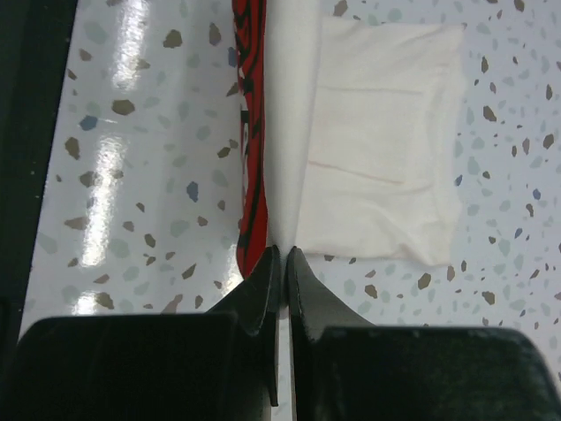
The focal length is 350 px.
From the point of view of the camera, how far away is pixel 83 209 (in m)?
0.312

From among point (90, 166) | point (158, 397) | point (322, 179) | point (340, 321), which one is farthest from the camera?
point (322, 179)

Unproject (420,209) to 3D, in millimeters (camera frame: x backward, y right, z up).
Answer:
(-401, 163, 1)

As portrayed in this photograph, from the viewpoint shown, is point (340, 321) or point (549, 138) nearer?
point (340, 321)

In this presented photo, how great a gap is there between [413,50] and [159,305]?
0.383 meters

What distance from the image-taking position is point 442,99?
0.400 m

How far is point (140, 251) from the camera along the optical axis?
32.6 centimetres

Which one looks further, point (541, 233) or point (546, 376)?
point (541, 233)

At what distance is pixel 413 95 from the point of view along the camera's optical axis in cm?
39.0

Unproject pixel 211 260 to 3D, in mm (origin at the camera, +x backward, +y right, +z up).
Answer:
(-343, -68, -49)

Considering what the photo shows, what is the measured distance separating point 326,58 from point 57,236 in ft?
1.013

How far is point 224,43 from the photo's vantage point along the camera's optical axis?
33.5cm

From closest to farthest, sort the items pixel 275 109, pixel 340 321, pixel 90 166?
pixel 340 321 → pixel 275 109 → pixel 90 166

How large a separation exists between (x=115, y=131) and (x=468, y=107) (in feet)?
1.277

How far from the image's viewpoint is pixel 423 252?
1.330 feet

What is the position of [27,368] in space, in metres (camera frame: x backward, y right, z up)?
(-0.031, -0.023, -0.014)

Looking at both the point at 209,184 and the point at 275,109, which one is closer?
the point at 275,109

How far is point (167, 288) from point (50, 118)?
0.593 feet

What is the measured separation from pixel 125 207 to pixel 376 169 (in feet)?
0.853

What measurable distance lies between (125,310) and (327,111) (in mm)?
280

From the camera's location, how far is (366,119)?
377mm

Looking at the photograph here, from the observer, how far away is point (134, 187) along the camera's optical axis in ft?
1.055

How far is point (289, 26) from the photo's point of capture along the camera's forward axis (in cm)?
12.6
